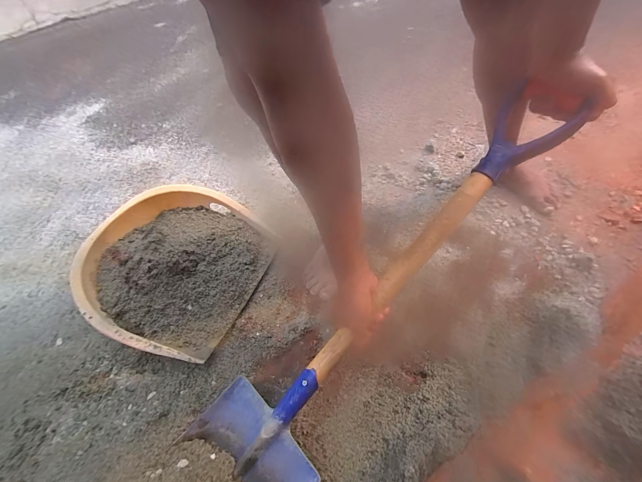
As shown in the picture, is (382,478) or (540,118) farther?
(540,118)

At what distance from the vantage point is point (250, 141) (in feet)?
3.696

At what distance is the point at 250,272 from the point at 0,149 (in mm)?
1376

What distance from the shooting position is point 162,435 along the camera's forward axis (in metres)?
0.569

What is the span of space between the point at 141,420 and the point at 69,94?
171.1 centimetres

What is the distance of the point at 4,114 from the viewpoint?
1.407 m

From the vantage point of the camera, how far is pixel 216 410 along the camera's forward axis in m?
0.556

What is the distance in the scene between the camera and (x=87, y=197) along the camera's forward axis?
1.016m

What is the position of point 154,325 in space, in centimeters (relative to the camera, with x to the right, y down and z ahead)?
(-37.8, 19.2, 65.7)

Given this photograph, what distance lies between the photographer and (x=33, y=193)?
40.95 inches

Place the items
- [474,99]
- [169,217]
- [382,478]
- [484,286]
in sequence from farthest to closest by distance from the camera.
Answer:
[474,99] → [169,217] → [484,286] → [382,478]

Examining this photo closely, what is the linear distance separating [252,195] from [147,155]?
1.739 ft

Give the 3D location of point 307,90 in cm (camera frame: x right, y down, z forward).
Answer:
(-1.4, -15.8, 30.6)

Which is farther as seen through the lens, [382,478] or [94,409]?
[94,409]

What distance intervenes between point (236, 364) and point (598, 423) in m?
0.599

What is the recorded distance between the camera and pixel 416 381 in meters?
0.604

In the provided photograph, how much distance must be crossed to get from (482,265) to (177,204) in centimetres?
83.7

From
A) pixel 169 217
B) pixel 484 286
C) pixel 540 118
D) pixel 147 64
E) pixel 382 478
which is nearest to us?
pixel 382 478

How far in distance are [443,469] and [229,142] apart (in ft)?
3.706

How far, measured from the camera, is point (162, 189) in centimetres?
77.8

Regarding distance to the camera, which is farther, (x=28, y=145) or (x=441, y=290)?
(x=28, y=145)

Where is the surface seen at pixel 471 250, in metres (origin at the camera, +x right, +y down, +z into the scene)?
(0.398, 0.025, 0.766)

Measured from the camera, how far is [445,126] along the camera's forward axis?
3.538 ft
